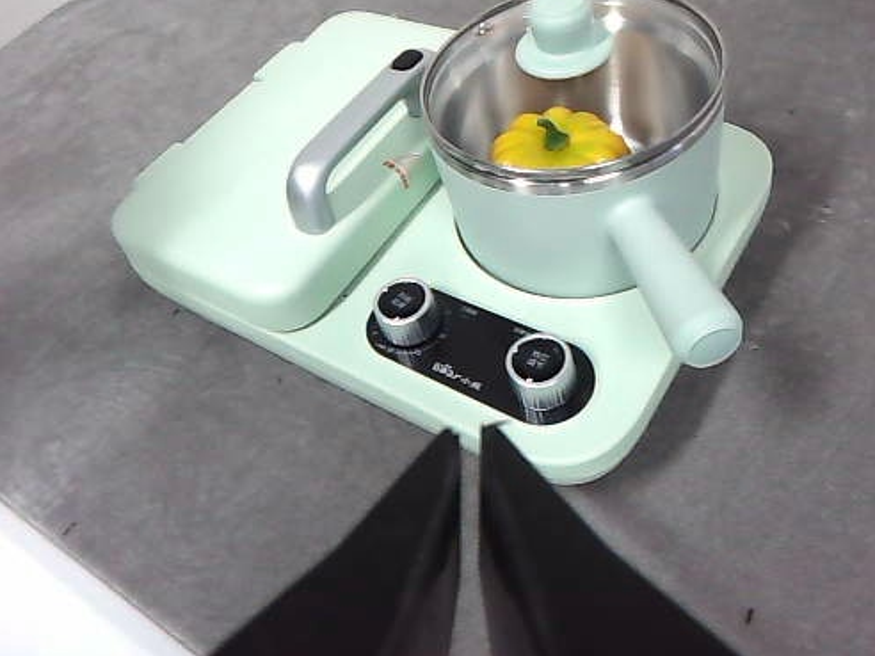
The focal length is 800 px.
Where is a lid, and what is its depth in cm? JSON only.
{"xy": [632, 56], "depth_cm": 42.9}
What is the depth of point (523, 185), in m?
0.38
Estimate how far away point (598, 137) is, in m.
0.41
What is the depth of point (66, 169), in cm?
69.7
